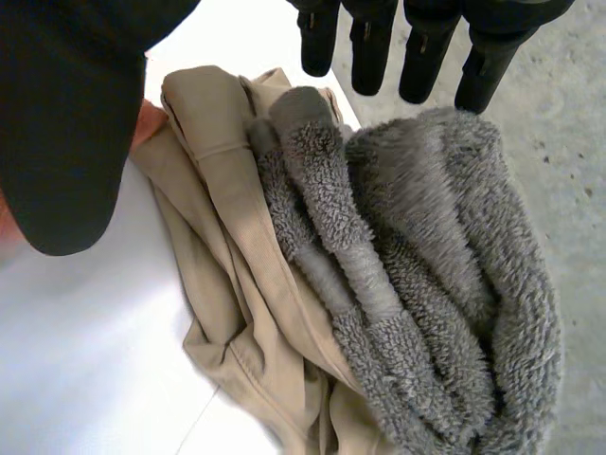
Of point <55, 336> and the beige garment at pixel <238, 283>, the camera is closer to point <55, 336>.
